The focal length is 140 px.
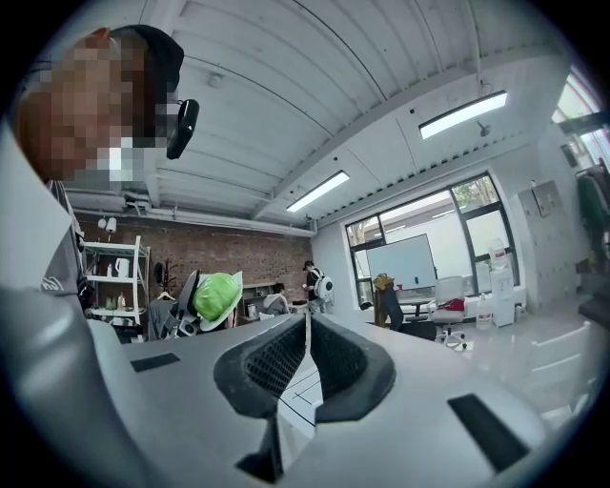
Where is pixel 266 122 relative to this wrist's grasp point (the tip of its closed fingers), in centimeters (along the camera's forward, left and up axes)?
(109.4, 40.5, 130.2)

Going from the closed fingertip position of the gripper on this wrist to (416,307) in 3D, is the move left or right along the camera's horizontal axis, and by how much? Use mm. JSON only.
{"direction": "right", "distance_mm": 1502}

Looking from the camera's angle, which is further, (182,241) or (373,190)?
(373,190)

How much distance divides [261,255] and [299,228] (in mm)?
1522

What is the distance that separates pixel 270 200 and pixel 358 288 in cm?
291.6

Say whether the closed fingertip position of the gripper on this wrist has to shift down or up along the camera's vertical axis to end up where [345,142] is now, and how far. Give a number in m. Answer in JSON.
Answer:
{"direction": "up", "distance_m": 1.152}

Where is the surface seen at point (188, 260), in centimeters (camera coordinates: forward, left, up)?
(211.0, 207.5, -30.0)

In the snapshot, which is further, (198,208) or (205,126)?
(198,208)

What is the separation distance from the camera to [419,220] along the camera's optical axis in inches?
100.39

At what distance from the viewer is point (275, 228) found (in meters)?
3.174

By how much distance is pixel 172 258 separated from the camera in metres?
1.935

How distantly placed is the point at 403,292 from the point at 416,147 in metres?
2.725

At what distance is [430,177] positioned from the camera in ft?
6.710

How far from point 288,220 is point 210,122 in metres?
2.894

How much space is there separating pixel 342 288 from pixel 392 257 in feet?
5.118

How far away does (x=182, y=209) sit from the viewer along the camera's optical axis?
231.5 centimetres

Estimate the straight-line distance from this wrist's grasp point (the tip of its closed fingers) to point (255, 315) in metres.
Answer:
2.767

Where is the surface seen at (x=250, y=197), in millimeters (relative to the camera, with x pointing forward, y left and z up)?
(2530, 1052, 858)

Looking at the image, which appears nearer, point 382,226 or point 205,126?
point 205,126

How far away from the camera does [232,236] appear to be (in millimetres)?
2794

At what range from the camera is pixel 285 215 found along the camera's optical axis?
351.2cm

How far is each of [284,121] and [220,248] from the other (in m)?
2.406

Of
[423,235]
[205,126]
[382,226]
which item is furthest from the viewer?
[382,226]

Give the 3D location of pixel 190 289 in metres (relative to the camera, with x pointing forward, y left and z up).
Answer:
(0.226, 0.223, -0.088)

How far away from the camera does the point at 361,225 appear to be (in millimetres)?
3526

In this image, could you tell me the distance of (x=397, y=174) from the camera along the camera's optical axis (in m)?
2.250

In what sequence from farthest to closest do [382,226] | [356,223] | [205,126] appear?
[356,223] → [382,226] → [205,126]
